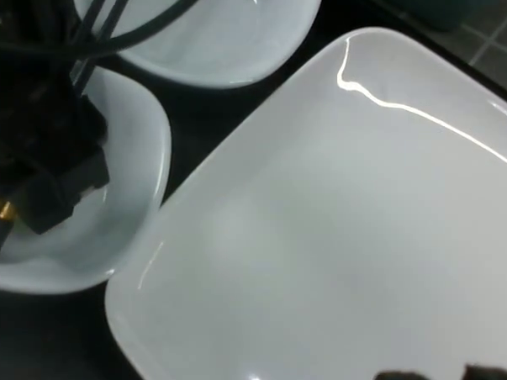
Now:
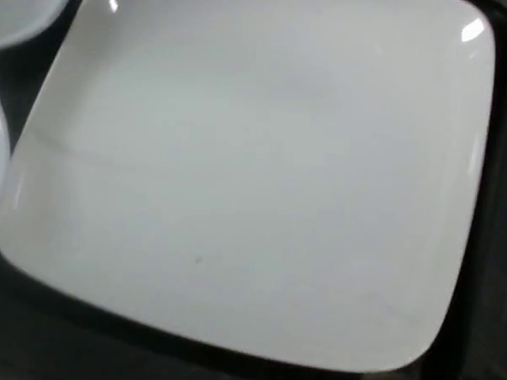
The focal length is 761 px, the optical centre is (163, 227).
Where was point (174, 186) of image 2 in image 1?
[321, 320]
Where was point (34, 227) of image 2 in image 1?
[151, 300]
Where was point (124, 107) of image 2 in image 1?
[298, 204]
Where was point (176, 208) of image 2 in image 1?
[315, 348]
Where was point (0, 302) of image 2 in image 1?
[80, 369]
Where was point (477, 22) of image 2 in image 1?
out of view
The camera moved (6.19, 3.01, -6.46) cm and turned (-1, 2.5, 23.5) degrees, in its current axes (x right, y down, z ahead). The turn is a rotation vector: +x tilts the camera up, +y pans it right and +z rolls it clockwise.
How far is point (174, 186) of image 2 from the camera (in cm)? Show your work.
Same point in image 1: (321, 320)
Lens distortion: small
Without the rotation = (321, 320) rotated by (1, -2.5, -23.5) degrees = (308, 243)
Disparity in x = 308 - 174 = 134 px
Pixels from centre = 308 - 163 = 145 px
Depth = (focal length * move right - pixels from centre * move ahead) / disparity = (761 * 6.19 - 145 * (-6.46)) / 134 = (4710.59 - (-936.7)) / 134 = 5647.29 / 134 = 42.1 cm
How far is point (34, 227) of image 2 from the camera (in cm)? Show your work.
Same point in image 1: (151, 300)
Lens distortion: small
Without the rotation = (151, 300) rotated by (1, -2.5, -23.5) degrees = (146, 292)
Disparity in x = 146 - 34 = 112 px
Pixels from centre = 146 - 163 = -17 px
Depth = (focal length * move right - pixels from centre * move ahead) / disparity = (761 * 6.19 - (-17) * (-6.46)) / 112 = (4710.59 - 109.82) / 112 = 4600.77 / 112 = 41.1 cm
